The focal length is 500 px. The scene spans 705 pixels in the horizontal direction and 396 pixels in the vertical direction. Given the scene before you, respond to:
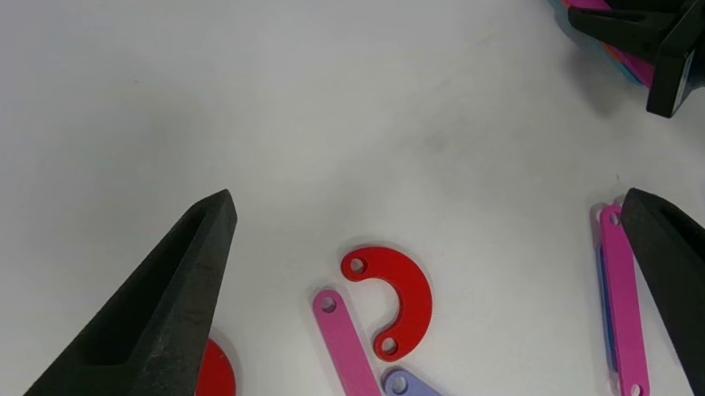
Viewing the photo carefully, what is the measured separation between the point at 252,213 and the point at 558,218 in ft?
0.649

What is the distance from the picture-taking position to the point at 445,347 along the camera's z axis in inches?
11.66

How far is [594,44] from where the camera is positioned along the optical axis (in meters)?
0.356

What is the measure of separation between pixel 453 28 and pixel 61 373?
321 millimetres

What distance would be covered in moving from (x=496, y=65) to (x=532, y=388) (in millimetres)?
215

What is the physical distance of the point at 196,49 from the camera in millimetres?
312

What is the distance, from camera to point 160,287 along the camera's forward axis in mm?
94

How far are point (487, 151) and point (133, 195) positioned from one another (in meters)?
0.217

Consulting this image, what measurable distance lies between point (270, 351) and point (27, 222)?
0.147 m

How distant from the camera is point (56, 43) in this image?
0.991 ft

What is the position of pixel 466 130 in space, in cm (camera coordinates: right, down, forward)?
(7.5, -4.4, 32.7)

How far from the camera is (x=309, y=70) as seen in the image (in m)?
0.320

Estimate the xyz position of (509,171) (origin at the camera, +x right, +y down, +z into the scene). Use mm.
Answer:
(105, -18, 326)

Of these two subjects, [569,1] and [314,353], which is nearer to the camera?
[314,353]

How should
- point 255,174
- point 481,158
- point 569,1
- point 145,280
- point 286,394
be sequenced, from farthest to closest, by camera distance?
1. point 569,1
2. point 481,158
3. point 255,174
4. point 286,394
5. point 145,280

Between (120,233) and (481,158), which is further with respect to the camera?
(481,158)

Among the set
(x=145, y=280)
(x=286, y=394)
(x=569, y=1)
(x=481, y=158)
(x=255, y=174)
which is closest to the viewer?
(x=145, y=280)

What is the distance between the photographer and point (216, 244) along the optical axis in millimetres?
112

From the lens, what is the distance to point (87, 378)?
74 mm

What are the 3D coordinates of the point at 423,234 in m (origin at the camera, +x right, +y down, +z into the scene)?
(0.045, 0.023, 0.309)

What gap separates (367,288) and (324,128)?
0.335ft

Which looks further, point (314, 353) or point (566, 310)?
point (566, 310)

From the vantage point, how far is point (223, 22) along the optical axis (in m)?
0.318
